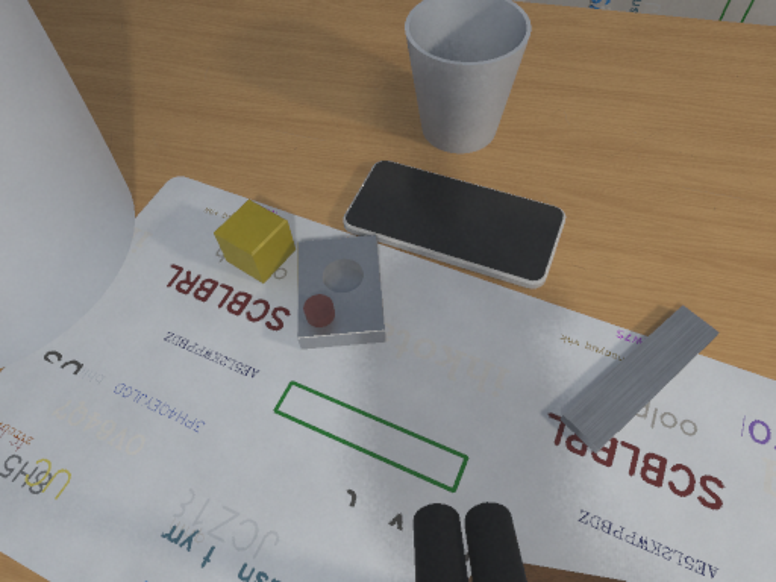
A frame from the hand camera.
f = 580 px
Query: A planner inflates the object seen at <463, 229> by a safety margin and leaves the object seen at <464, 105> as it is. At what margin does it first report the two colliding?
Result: 0.030 m
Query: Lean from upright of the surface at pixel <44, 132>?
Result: 1 deg
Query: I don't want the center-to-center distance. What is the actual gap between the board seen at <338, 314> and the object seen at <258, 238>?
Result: 0.005 m
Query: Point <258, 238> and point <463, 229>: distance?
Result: 0.140 m
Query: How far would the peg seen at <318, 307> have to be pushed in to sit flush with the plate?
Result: 0.009 m
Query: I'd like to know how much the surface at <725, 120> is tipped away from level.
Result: 0 deg
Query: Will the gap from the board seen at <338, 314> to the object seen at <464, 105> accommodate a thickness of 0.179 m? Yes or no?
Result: no
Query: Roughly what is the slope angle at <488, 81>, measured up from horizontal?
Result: 82 deg
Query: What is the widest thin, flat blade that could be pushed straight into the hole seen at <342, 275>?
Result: 0.027 m
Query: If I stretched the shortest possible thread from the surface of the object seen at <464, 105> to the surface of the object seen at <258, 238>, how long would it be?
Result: 0.138 m
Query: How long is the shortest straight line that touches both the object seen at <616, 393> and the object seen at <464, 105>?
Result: 0.187 m
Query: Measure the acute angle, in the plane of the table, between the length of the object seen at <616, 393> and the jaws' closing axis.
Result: 39 deg
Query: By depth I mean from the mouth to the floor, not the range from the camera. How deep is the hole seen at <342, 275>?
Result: 0.010 m
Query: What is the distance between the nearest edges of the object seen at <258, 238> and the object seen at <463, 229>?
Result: 0.039 m
